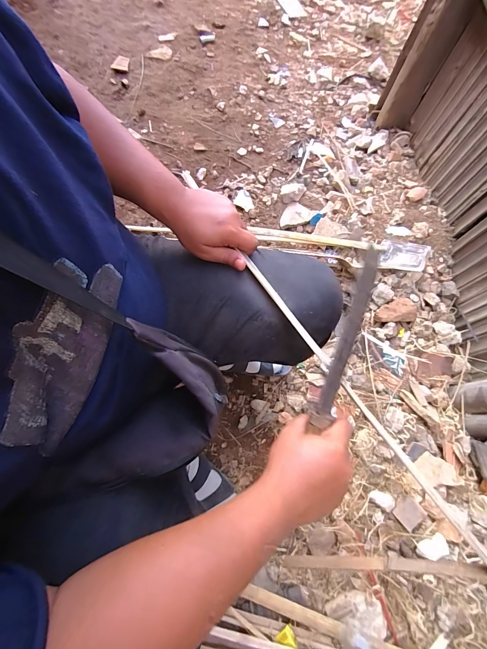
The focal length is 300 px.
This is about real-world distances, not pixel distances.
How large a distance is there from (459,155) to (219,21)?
112.5 cm

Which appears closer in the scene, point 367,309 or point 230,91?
point 367,309

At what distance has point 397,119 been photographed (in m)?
0.997

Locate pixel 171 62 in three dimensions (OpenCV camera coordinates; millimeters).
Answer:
(-277, -1008, 1137)

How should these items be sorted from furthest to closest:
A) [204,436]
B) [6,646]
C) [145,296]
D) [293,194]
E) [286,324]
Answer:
[293,194] → [286,324] → [145,296] → [204,436] → [6,646]

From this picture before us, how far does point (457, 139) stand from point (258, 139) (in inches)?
23.95

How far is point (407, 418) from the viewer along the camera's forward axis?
2.366ft

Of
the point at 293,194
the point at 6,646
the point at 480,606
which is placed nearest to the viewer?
the point at 6,646

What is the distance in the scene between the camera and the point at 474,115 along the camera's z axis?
761 mm

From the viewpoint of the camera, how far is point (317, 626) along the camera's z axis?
0.602 metres

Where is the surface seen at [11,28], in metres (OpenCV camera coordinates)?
(-0.164, -0.210, 0.211)

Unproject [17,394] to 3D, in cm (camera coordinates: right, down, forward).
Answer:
(-17.1, 5.3, 23.0)

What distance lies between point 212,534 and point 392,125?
1275 millimetres

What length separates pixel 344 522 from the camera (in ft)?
2.136

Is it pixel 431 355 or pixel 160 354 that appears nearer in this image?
pixel 160 354

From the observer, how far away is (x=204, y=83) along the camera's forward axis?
1.114m

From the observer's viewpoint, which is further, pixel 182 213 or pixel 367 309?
pixel 367 309

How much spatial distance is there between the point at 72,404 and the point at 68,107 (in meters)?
0.266

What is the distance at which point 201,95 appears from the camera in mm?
1093

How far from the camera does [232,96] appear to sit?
1.089 metres

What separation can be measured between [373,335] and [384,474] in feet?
1.099

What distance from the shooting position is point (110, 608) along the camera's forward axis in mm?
236

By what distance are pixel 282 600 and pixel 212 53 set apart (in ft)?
5.678
